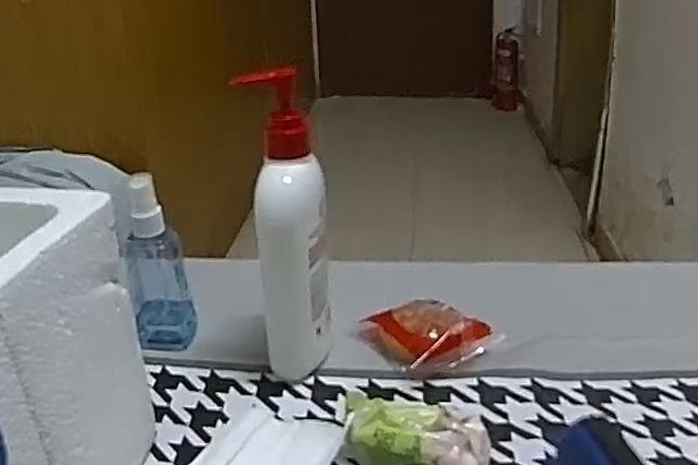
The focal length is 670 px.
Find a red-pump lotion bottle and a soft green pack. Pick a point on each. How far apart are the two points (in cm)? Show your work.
Red-pump lotion bottle: pixel (292, 249), depth ≈ 39.7 cm
Soft green pack: pixel (411, 437), depth ≈ 33.4 cm
Difference in the image plane ≈ 11.4 cm
Depth difference = 39.7 − 33.4 = 6.3 cm
Distance = √(difference in the image plane² + depth difference²) = √(11.4² + 6.3²) = 13.0 cm
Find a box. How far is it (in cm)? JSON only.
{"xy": [14, 412], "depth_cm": 25.5}
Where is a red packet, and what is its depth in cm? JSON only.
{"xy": [425, 332], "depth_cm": 43.7}
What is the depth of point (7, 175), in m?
1.494
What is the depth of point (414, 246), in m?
2.217
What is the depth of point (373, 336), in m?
0.476
